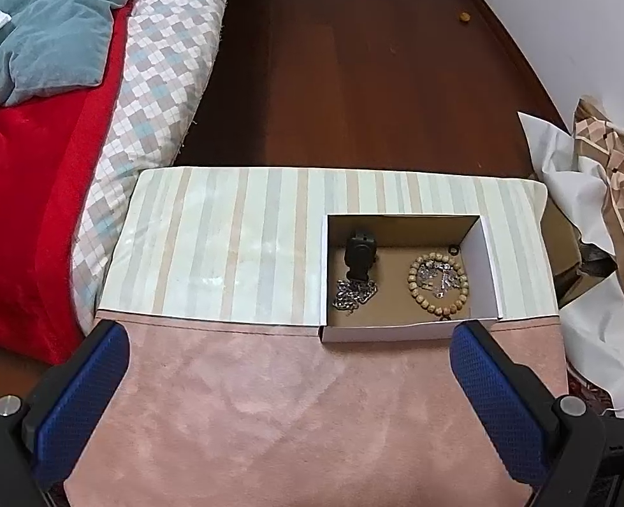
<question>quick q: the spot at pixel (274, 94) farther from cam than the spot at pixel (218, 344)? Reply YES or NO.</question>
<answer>YES</answer>
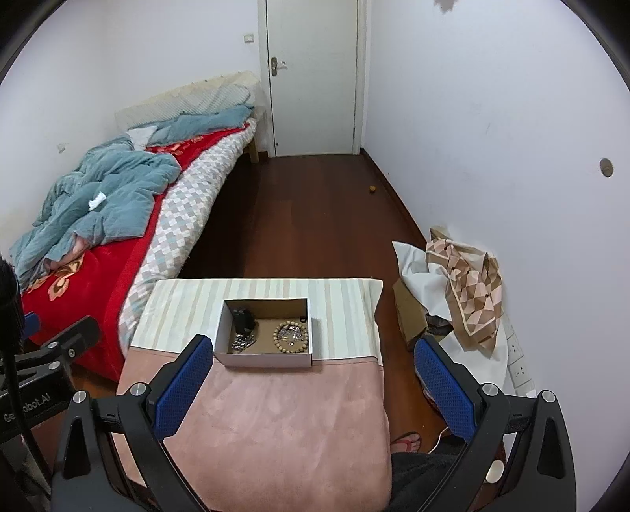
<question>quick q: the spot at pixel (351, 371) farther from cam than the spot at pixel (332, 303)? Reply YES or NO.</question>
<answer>NO</answer>
